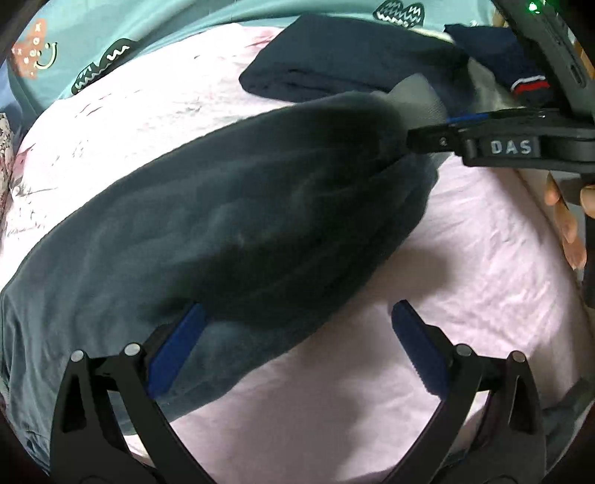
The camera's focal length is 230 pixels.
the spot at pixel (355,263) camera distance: 0.122 m
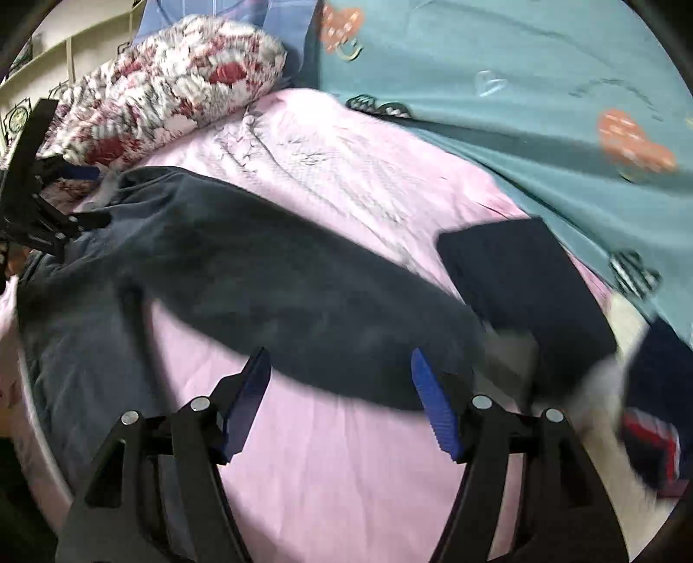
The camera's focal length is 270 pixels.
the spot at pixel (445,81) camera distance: 0.334 m
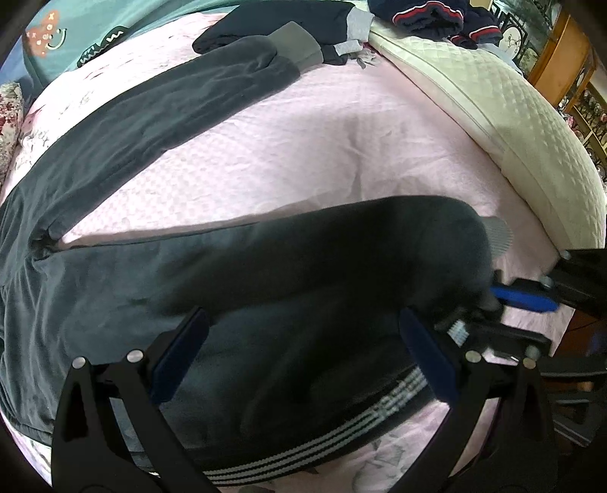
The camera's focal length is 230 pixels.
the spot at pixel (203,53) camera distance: 0.251 m
